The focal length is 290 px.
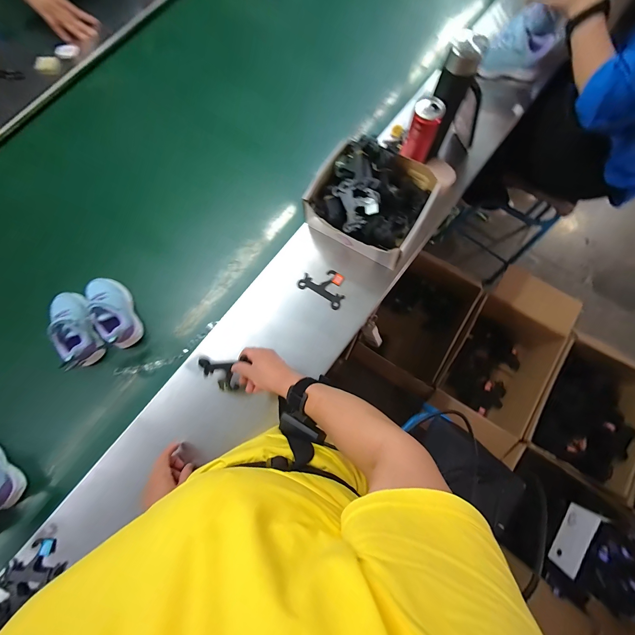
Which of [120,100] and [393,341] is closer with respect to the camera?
[120,100]

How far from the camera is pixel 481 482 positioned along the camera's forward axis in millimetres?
641

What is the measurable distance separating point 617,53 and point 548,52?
15.7cm

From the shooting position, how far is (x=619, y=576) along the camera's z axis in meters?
0.739

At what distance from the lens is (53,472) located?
587 millimetres

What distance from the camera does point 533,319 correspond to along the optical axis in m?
1.095

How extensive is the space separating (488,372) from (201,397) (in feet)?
3.685

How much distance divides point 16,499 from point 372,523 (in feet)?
2.462

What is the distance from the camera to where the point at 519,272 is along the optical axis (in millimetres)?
1093

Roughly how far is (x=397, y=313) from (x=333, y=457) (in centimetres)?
97.7

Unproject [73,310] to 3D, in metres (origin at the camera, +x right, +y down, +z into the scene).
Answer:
(-0.510, -0.015, 0.602)

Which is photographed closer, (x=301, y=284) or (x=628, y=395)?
(x=301, y=284)

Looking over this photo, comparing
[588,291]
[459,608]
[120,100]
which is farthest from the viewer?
[588,291]

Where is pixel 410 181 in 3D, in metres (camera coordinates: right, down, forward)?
(0.191, -0.281, 0.595)

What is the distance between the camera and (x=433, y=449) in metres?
0.685

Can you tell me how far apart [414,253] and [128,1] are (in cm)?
117.6

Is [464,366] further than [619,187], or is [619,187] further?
[464,366]

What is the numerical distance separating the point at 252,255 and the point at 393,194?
82.4 centimetres

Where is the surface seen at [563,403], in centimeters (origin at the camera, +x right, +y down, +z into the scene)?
(87.6, 30.5, 102.8)

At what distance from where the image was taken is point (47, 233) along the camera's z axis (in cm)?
100.8

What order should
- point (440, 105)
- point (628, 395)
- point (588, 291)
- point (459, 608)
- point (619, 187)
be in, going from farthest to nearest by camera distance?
point (588, 291), point (628, 395), point (619, 187), point (440, 105), point (459, 608)

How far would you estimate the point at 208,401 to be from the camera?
58.4 centimetres

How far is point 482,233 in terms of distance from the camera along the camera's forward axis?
4.473 ft
